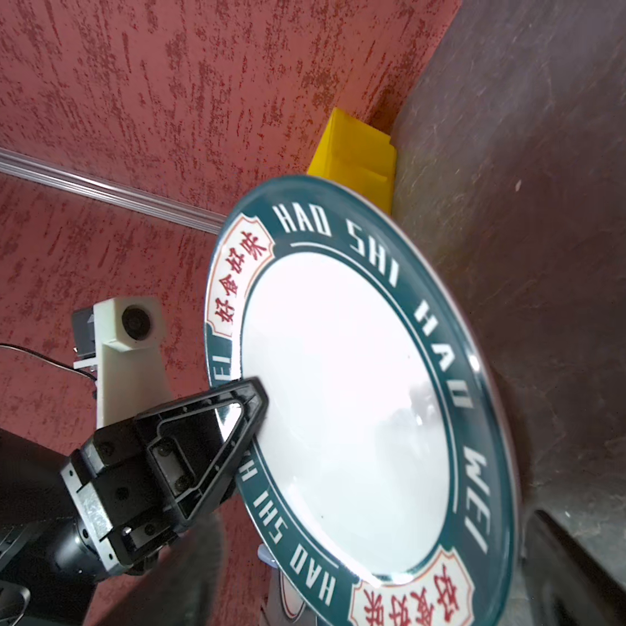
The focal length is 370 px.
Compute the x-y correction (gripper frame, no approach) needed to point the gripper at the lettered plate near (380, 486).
To center the lettered plate near (380, 486) on the tool axis, the gripper moves 0.006 m to the right and 0.034 m down.
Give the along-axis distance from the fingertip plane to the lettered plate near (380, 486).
The approach-axis offset between the TCP and the lettered plate near (380, 486) is 0.044 m.
